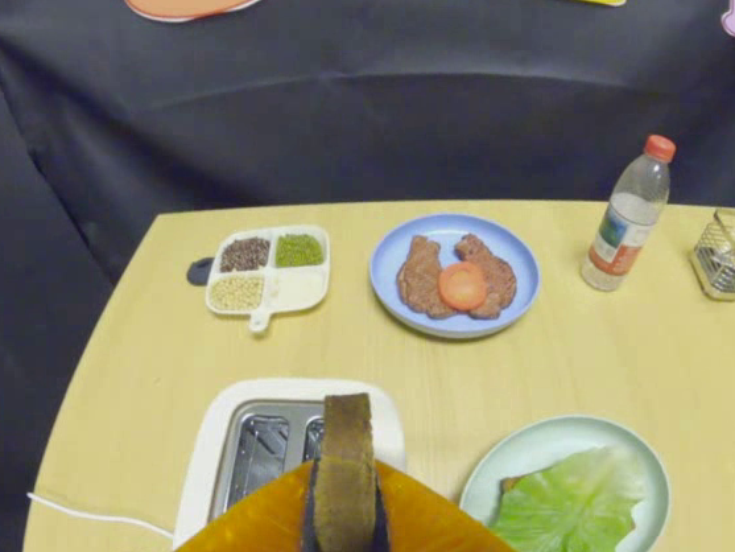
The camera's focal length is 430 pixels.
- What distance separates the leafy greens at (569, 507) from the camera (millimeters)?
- 285 mm.
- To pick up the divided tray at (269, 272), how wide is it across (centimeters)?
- 15.8 cm.
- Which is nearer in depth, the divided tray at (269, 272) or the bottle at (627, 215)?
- The bottle.
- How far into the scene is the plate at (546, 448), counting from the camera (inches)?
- 13.4 in.
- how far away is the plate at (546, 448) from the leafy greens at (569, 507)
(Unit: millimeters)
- 74 mm.
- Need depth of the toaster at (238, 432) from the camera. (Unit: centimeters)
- 23.0 cm.
